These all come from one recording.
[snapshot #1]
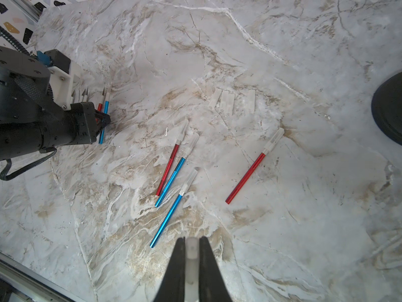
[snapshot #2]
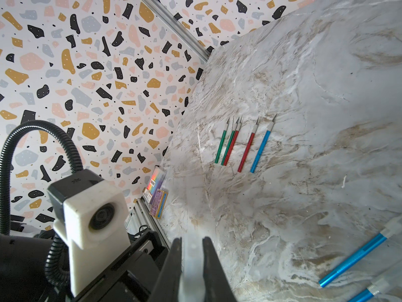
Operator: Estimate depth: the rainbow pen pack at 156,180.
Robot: Somewhere near 0.686 m.
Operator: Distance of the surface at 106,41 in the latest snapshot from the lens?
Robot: Somewhere near 0.625 m.
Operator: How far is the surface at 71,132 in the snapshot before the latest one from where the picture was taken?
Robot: It's about 0.270 m away.
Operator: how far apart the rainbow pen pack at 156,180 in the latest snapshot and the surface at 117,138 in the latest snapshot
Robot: I'd say 0.240 m.
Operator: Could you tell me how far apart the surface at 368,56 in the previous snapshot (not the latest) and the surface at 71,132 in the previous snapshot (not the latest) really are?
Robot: Around 0.496 m.
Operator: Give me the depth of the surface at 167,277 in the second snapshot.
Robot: About 0.067 m from the camera.
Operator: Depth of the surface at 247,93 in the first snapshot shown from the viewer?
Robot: It's about 0.314 m away.
